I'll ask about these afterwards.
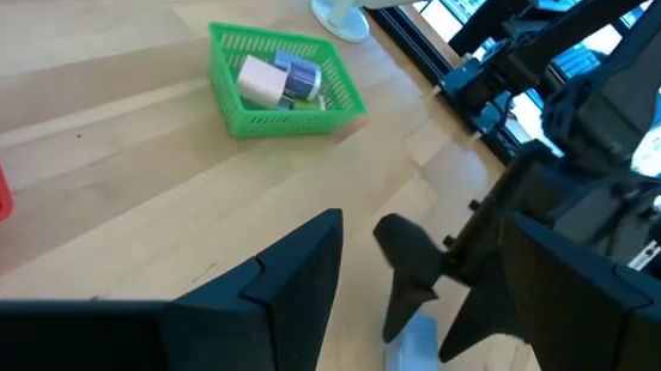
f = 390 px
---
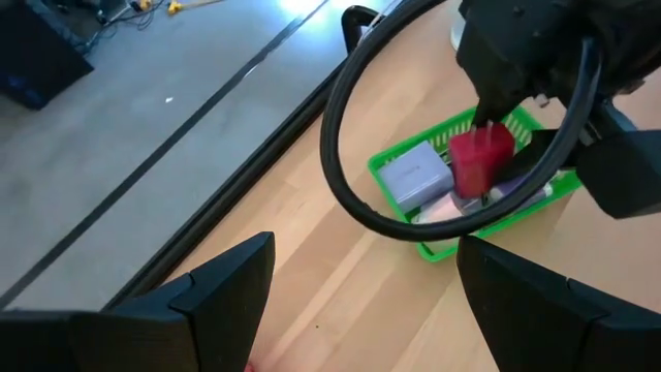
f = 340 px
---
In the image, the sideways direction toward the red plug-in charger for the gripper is right.
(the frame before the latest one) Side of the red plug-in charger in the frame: left.
